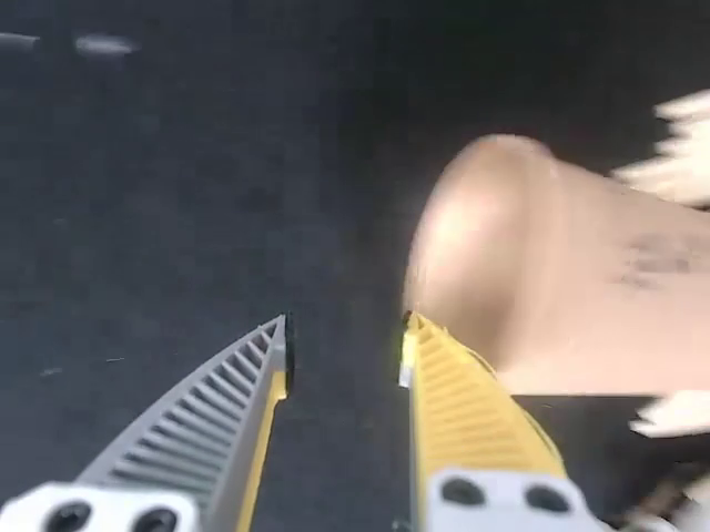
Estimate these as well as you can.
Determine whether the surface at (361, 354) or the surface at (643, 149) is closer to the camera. surface at (643, 149)
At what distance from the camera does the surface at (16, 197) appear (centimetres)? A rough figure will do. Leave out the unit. 18
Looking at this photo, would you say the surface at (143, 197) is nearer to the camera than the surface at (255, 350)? No.
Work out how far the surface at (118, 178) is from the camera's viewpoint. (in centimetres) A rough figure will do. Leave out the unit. 18
